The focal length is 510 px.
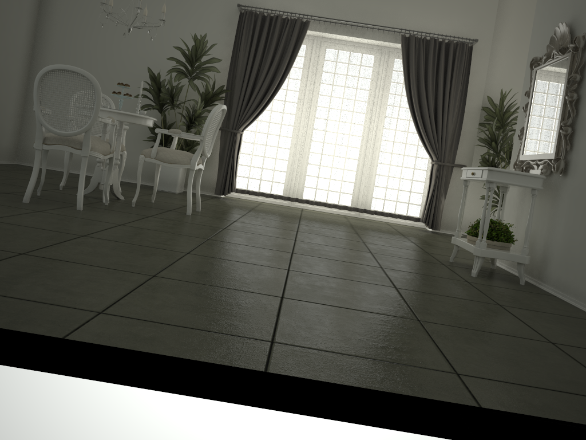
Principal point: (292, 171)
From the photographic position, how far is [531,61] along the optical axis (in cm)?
432

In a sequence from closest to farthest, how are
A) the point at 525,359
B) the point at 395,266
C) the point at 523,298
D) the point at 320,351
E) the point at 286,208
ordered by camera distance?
the point at 320,351
the point at 525,359
the point at 523,298
the point at 395,266
the point at 286,208

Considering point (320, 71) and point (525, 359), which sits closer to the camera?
point (525, 359)

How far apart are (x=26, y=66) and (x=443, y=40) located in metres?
5.81

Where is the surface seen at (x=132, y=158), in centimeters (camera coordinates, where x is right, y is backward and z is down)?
(-228, -719, -19)

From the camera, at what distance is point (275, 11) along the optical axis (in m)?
6.89

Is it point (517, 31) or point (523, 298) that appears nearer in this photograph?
point (523, 298)

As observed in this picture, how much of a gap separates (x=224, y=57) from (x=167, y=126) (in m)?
1.27

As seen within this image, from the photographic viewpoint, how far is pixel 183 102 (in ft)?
20.9

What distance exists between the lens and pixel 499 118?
690 cm

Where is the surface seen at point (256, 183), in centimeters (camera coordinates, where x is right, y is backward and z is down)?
(-52, -708, 16)

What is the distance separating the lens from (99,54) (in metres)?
7.20

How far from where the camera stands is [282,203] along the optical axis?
736 cm

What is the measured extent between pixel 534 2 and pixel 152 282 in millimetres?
7146

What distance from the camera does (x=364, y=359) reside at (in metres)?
1.65

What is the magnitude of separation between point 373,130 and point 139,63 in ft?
11.3

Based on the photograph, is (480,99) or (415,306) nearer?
(415,306)

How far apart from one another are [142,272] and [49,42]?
241 inches

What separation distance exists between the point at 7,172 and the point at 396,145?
4890mm

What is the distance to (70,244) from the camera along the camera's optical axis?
104 inches

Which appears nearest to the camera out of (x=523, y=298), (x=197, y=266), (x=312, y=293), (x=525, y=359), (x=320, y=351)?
(x=320, y=351)

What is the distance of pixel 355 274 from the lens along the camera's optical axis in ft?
10.0

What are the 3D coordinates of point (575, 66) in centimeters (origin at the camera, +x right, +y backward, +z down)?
(200, -358, -75)
